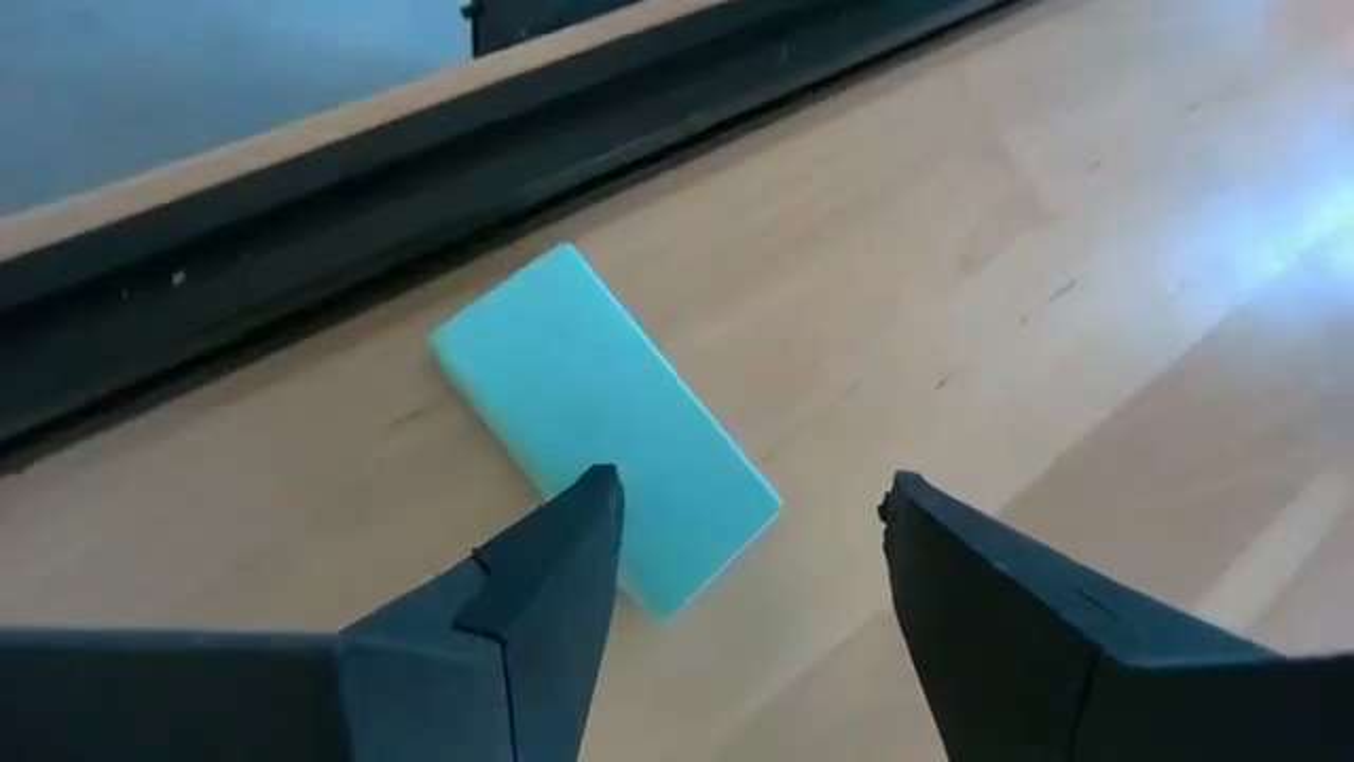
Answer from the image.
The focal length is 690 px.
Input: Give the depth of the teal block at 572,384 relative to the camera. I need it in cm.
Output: Looks like 11.6 centimeters.
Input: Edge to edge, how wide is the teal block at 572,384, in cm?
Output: I'd say 3.0 centimeters.
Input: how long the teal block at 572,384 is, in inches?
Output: 2.4 inches, roughly.
